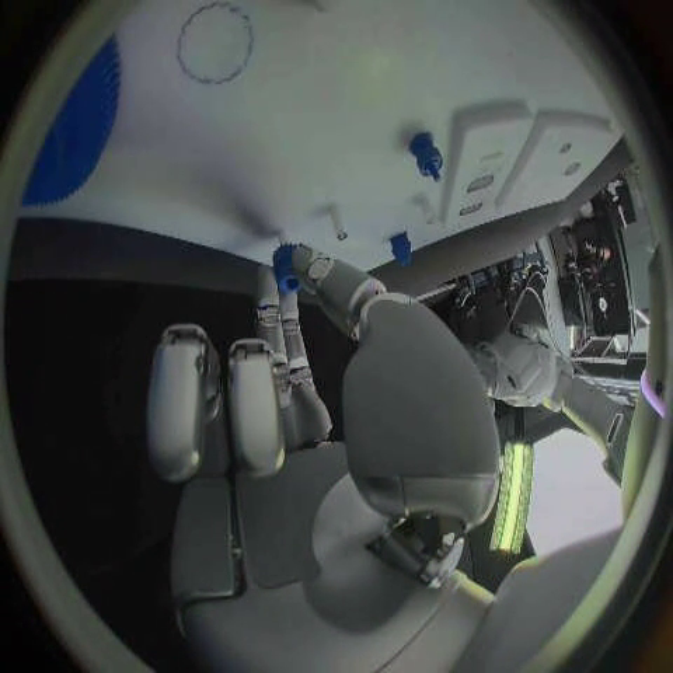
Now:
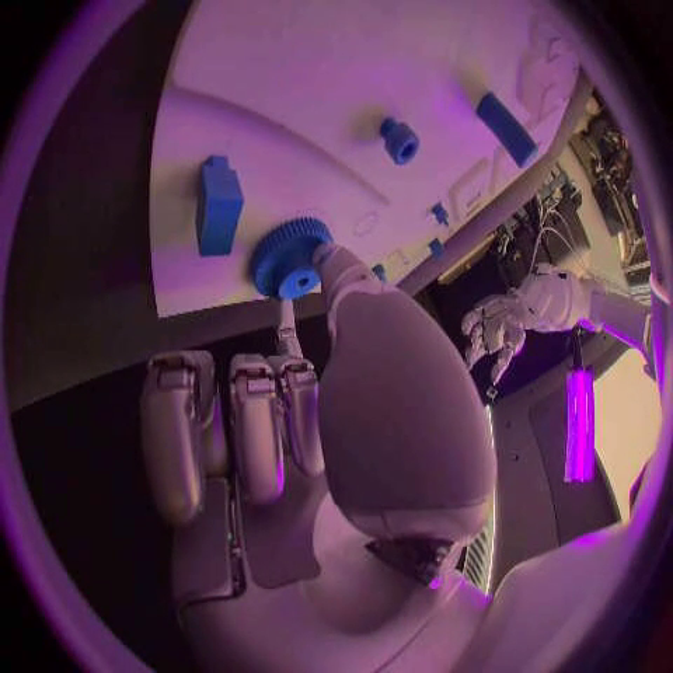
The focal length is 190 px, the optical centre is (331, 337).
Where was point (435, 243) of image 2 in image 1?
[401, 238]
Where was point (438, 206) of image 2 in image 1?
[426, 141]
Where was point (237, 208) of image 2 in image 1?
moved
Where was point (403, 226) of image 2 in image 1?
[344, 140]
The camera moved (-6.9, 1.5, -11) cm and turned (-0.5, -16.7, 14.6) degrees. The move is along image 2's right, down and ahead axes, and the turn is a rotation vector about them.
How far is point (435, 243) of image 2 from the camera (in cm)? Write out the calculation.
Match in image 1: (401, 238)
Lens distortion: too large to triangulate
Estimated depth ≈ 26.4 cm
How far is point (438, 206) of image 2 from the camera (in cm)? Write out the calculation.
Match in image 1: (426, 141)
Lens distortion: too large to triangulate
Estimated depth ≈ 17.0 cm
